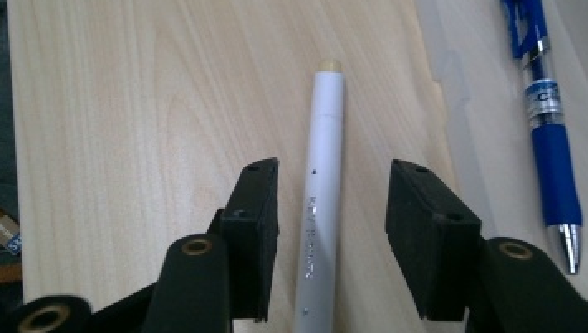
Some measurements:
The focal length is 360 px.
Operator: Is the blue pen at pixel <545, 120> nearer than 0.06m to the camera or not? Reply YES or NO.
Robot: NO
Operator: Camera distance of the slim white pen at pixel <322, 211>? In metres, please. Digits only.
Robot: 0.127
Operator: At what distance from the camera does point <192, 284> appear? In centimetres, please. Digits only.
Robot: 5.9
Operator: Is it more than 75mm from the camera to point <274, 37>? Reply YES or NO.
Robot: YES
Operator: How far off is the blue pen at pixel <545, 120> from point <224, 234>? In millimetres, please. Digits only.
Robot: 132
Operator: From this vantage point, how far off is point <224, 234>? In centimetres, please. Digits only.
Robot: 7.2
